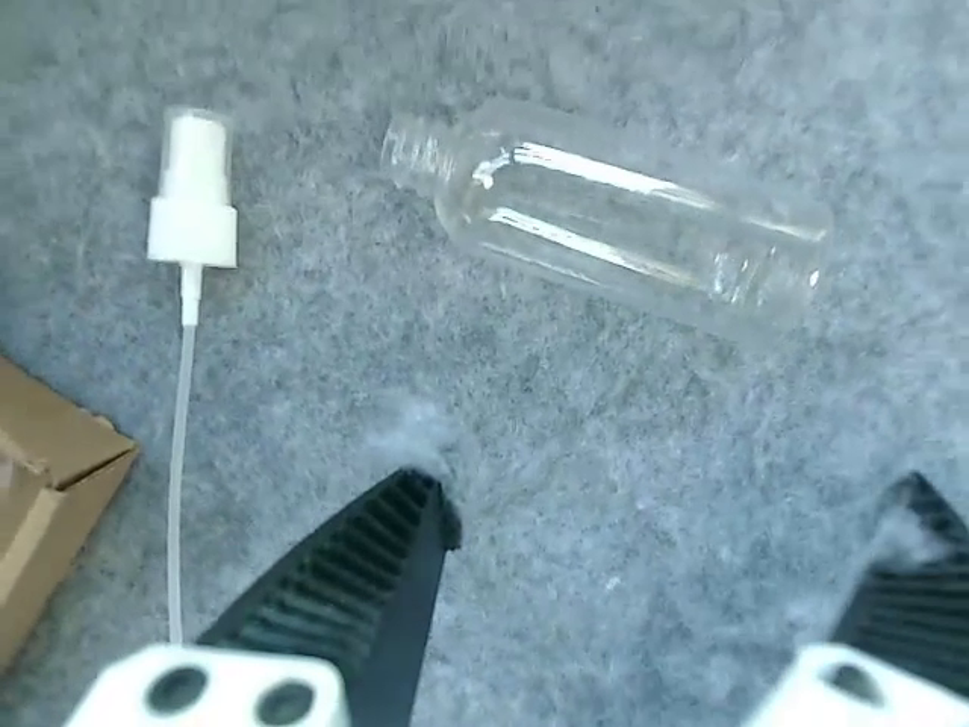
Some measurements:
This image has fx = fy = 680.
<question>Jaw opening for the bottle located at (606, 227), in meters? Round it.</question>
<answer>0.05 meters</answer>
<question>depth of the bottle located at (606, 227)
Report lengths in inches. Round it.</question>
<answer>8 inches</answer>
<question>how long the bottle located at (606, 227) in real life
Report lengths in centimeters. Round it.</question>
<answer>13 centimeters</answer>
